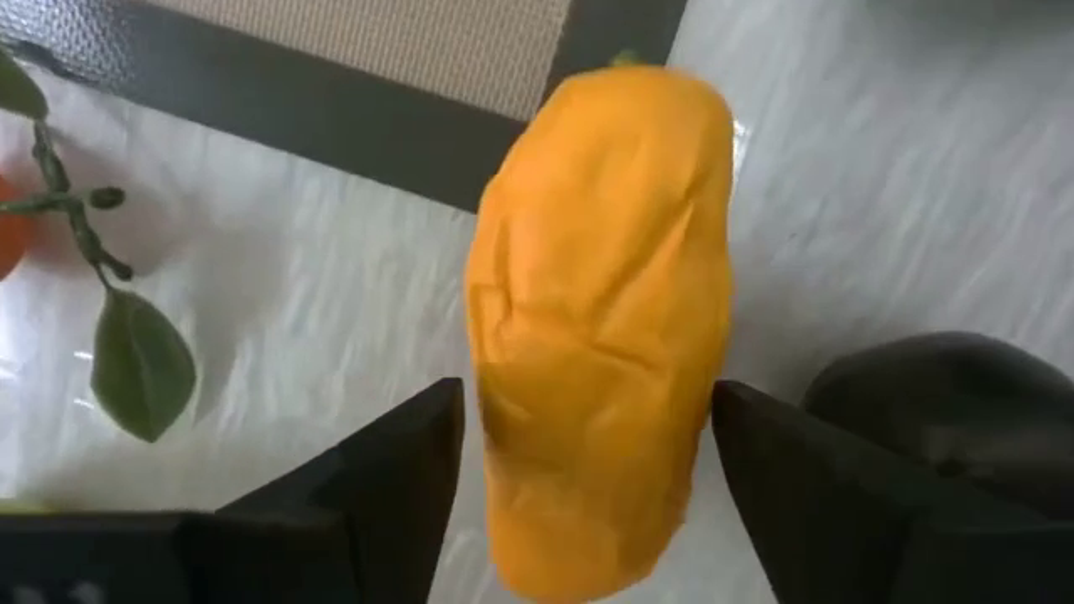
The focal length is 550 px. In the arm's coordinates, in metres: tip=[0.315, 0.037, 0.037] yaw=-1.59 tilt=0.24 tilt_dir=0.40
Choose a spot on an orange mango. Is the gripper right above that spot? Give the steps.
Orange mango: pixel (606, 319)
Where the gripper would land: (591, 401)
Error right in the image ≈ 0.003 m
Error up in the image ≈ 0.020 m
Image right, in the arm's axes = (cos(yaw), sin(yaw)) = (cos(-1.59), sin(-1.59)) = (-0.019, -1.000)
Image up, in the arm's axes = (-sin(yaw), cos(yaw)) = (1.000, -0.019)
Move = error right × image right + error up × image up = 0.003 × (-0.019, -1.000) + 0.020 × (1.000, -0.019) = (0.020, -0.003) m
Goal = tip + move = (0.315, 0.037) + (0.020, -0.003) = (0.335, 0.034) m
Distance to move = √(0.020² + (-0.003)²) = 0.02022 m
Lined up (within 0.02 m)? 0.02022 ≥ 0.02, so no
